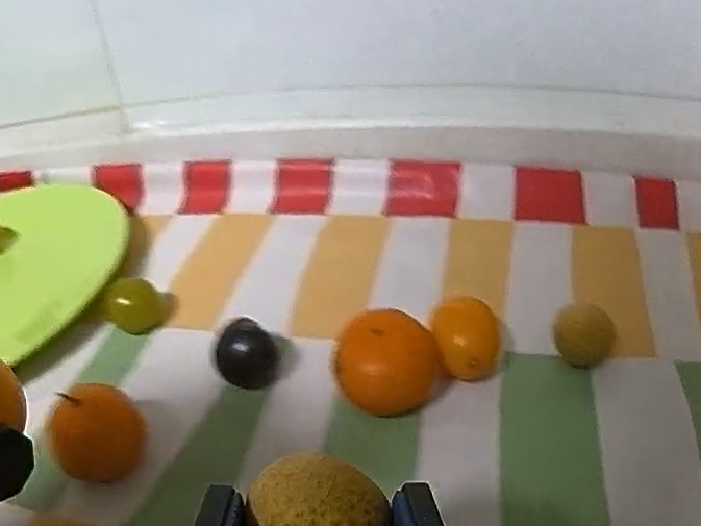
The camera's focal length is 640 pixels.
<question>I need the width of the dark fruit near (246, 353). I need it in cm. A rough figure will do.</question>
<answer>3</answer>
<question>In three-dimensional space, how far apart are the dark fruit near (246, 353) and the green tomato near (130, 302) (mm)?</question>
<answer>78</answer>
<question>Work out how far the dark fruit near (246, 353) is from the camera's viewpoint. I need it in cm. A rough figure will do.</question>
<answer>27</answer>
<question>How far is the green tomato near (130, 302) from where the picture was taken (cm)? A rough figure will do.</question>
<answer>31</answer>
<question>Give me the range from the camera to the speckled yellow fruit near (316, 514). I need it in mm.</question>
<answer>114</answer>
